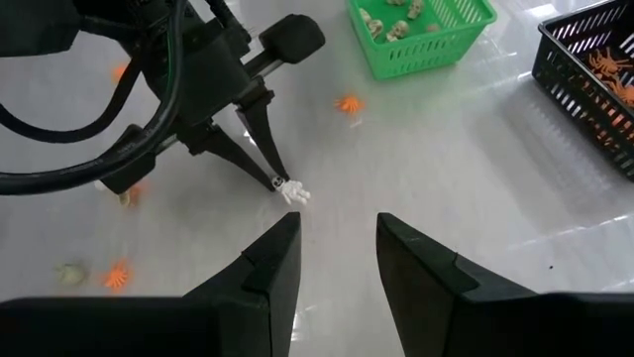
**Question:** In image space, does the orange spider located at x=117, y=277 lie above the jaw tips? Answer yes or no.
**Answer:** no

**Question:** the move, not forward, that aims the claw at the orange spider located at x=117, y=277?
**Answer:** 17.4 cm left / 11.4 cm down

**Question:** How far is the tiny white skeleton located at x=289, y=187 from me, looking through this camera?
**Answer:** around 27.8 cm

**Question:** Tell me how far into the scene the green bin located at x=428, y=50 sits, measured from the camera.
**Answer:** around 29.1 cm

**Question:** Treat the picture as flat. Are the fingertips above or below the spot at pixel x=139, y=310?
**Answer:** above

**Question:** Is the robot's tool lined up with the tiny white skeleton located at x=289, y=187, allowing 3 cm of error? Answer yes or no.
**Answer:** no

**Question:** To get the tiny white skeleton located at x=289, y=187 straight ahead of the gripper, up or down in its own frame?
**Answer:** down

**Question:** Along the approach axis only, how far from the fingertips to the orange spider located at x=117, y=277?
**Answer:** around 12.2 cm

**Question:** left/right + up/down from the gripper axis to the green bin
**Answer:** 9.2 cm right / 6.1 cm up

